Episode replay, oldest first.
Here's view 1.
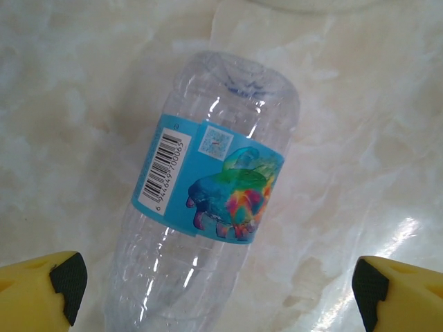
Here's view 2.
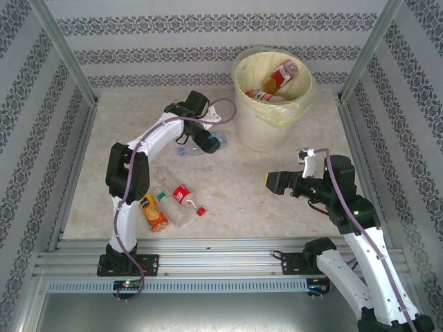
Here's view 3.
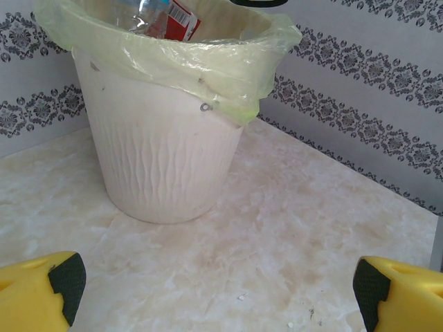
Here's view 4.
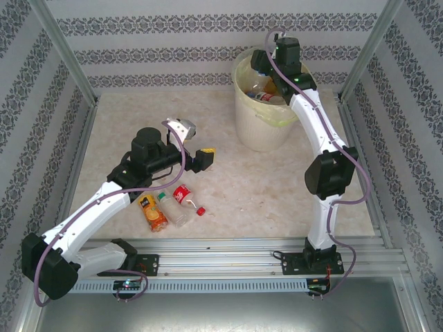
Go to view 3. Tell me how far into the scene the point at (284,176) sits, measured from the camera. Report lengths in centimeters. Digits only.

59.2

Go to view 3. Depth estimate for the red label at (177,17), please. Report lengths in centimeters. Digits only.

39.6

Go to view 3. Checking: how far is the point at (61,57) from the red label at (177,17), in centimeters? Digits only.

25.1

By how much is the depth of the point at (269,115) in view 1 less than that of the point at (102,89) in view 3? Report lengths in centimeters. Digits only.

11.0

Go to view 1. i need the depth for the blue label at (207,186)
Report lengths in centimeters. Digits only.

11.7

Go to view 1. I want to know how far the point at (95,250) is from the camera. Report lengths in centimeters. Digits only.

19.1

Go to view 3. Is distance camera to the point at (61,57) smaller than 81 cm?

Yes

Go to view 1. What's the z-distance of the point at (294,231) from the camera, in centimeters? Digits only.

18.5

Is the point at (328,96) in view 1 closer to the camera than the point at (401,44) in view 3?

Yes

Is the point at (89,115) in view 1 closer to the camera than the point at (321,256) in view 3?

Yes

